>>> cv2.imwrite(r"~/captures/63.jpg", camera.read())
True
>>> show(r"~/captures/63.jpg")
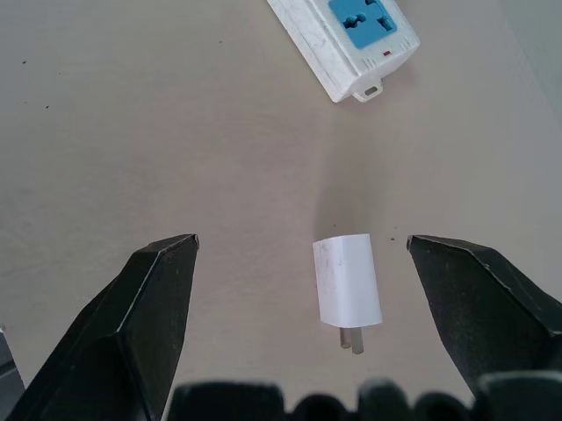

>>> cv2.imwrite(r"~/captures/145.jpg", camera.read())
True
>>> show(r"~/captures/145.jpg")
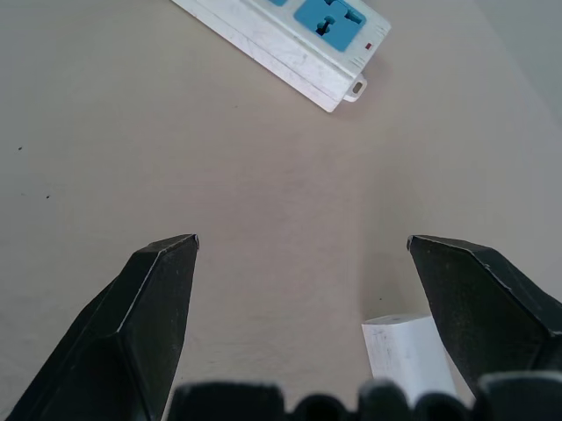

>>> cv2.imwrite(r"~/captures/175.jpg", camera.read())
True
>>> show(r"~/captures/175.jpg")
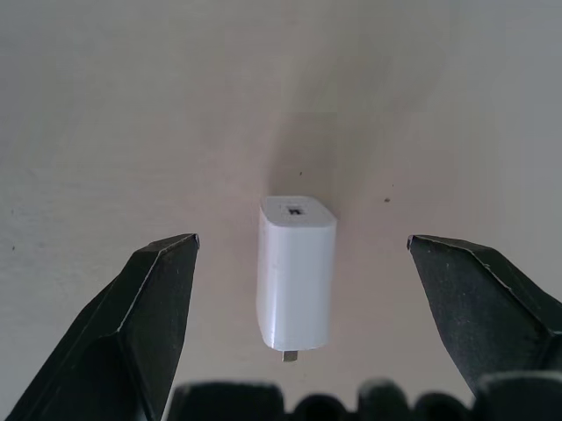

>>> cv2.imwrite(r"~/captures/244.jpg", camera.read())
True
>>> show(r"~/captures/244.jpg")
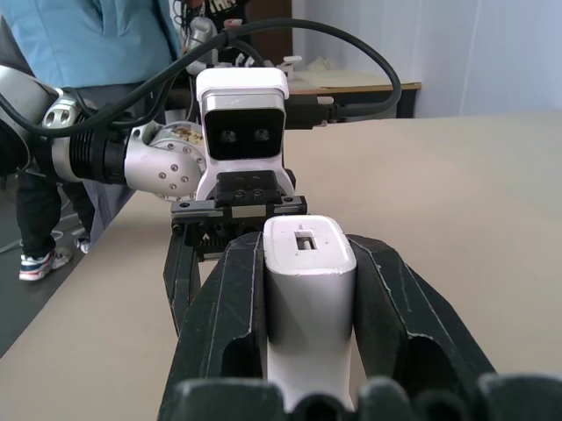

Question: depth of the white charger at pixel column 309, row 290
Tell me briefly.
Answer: 7.8 cm.

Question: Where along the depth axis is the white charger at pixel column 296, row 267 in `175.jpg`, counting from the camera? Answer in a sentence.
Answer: It's about 11.6 cm away.

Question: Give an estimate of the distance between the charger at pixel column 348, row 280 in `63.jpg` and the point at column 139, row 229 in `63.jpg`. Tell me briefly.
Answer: Somewhere around 12.2 cm.

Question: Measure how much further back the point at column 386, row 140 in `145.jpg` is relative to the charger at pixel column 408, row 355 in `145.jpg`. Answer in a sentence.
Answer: The gap is 8.2 cm.

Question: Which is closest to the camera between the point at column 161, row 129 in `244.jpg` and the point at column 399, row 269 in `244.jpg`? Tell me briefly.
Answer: Looks like the point at column 399, row 269 in `244.jpg`.

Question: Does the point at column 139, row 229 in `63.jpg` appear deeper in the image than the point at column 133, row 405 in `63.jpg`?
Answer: Yes.

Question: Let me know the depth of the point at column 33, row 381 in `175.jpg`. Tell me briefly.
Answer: 5.5 cm.

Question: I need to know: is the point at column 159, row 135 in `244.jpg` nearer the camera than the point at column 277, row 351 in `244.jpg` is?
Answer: No.

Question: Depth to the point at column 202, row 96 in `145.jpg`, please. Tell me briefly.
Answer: Close to 21.0 cm.

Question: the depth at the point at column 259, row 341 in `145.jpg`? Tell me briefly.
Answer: Somewhere near 18.0 cm.

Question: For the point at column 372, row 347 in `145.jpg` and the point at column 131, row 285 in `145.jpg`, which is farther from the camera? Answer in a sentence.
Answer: The point at column 372, row 347 in `145.jpg` is deeper.

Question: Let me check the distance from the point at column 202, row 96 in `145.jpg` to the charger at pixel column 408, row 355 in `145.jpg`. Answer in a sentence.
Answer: The distance is about 18.0 cm.

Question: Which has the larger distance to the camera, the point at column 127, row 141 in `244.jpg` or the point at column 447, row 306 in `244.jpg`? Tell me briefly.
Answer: The point at column 127, row 141 in `244.jpg`, by depth.

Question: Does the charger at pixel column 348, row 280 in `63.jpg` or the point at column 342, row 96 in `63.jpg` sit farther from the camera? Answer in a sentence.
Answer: The point at column 342, row 96 in `63.jpg` is more distant.

